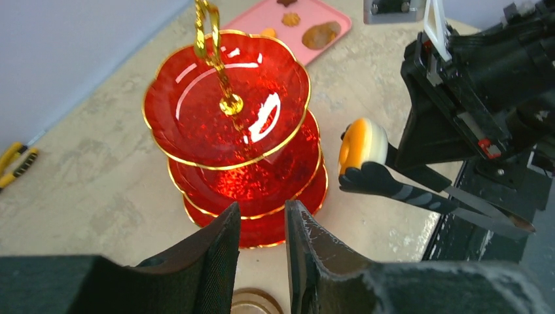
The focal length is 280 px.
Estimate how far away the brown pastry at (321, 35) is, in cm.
63.3
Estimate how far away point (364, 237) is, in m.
0.440
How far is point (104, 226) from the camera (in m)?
0.466
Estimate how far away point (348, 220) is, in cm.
45.2
